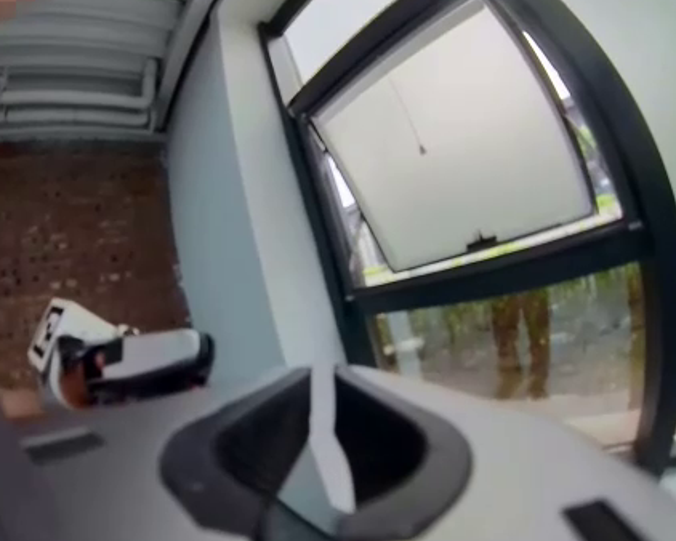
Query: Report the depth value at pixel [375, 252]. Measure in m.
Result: 1.079 m
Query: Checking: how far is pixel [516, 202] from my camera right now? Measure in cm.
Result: 71.5 cm
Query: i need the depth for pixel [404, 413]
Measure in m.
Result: 0.074 m
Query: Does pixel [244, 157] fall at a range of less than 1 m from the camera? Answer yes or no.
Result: yes
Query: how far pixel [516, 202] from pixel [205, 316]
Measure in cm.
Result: 146.9 cm
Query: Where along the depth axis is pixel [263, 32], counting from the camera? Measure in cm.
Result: 91.3 cm
